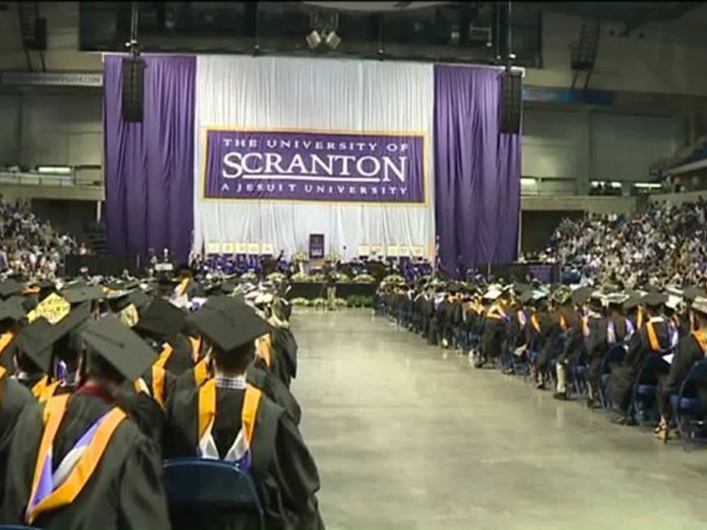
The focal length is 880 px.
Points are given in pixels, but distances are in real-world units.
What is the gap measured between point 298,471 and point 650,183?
1582 inches

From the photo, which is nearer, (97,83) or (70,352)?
(70,352)

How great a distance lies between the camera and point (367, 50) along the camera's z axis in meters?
35.0

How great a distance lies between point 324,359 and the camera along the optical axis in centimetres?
1441

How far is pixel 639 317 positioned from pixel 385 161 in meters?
22.2

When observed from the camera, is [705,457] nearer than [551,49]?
Yes

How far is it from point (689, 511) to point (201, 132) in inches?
1068

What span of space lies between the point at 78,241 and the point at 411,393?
91.3 ft

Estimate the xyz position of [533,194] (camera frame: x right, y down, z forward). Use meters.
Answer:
(7.98, -3.11, 39.00)

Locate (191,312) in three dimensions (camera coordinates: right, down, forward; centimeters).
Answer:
(-119, 35, 648)

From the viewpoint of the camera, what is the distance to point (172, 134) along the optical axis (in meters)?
30.8

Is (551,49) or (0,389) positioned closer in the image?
(0,389)

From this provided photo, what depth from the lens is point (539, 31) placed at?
36312 millimetres

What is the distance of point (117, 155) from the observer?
30.3 meters

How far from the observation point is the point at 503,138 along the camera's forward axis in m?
32.0

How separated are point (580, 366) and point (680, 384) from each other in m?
2.78

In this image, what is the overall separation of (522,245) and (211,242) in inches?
606

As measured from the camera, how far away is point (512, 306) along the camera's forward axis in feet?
45.5

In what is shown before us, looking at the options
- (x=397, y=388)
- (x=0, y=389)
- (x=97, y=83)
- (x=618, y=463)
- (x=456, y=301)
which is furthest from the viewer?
(x=97, y=83)

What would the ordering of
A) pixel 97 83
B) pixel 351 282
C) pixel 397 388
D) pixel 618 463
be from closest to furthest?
pixel 618 463
pixel 397 388
pixel 351 282
pixel 97 83

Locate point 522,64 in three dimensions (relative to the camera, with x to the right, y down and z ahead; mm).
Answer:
(6985, -8319, 36477)

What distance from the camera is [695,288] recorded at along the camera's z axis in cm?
1236

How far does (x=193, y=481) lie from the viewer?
3.17 m
